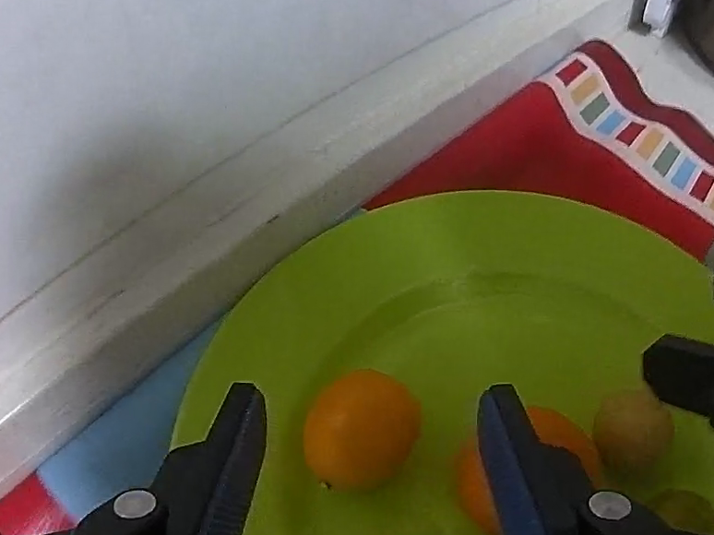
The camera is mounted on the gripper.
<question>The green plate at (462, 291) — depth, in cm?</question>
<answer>about 21 centimetres</answer>
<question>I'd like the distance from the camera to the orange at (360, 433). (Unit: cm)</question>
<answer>about 15 centimetres</answer>
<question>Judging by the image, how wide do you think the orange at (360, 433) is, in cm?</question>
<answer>about 3 centimetres</answer>
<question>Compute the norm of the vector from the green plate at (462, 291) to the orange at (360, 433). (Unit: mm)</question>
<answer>about 74 millimetres</answer>
